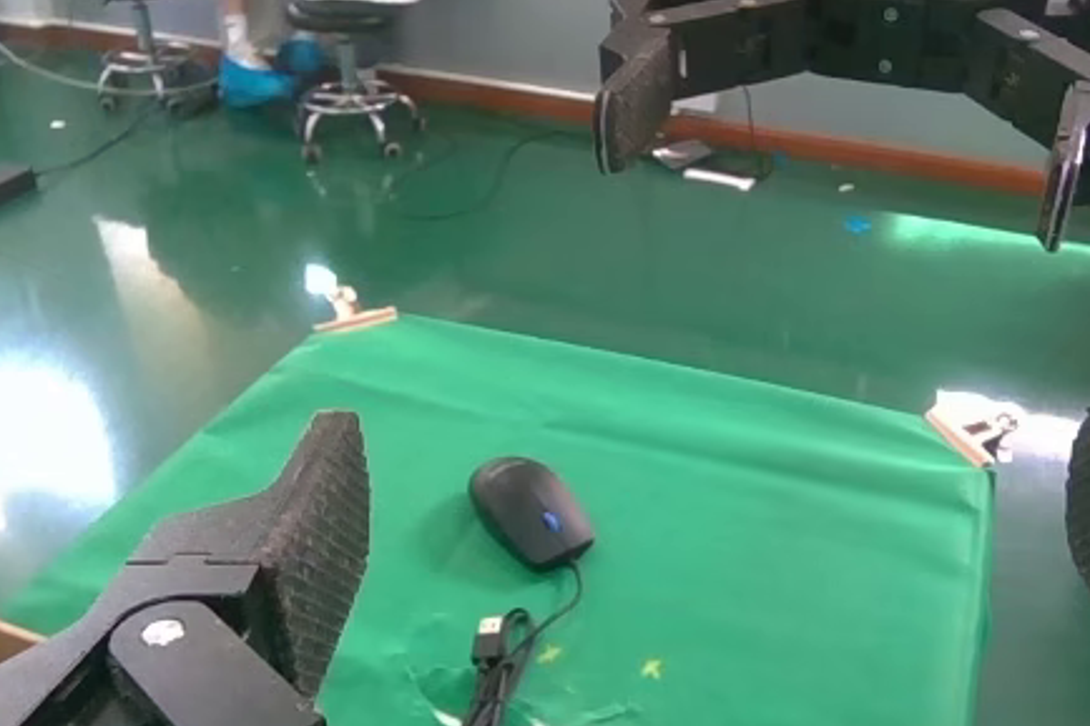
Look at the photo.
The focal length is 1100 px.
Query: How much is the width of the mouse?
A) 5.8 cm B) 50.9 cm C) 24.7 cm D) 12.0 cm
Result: A)
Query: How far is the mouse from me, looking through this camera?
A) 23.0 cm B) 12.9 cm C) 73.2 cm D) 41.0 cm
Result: C)
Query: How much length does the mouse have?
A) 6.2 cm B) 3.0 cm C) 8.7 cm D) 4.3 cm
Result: C)
